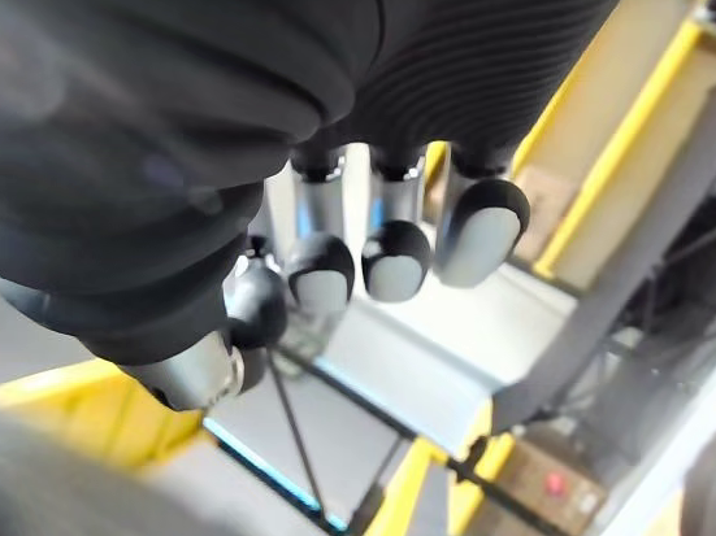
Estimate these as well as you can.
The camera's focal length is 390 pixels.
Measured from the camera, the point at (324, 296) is 11.8 centimeters away.
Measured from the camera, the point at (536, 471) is 145.9 centimeters away.
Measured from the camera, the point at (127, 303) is 6.2 centimeters away.
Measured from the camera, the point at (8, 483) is 9.5 centimeters away.
